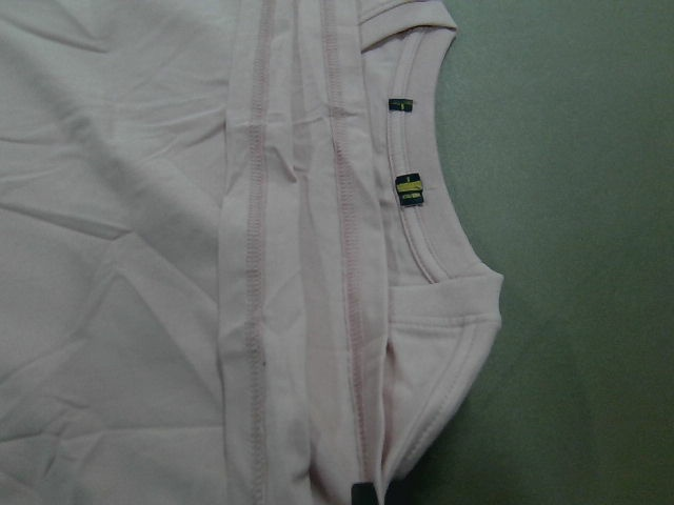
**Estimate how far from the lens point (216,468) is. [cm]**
About 19.7 centimeters.

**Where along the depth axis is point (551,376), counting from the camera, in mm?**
The depth is 207 millimeters.

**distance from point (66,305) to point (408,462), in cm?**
Just about 16.6 centimeters.

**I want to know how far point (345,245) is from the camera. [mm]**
Approximately 223 millimeters.

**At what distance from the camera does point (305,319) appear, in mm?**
211 millimeters.

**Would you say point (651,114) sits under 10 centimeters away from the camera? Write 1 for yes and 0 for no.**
0

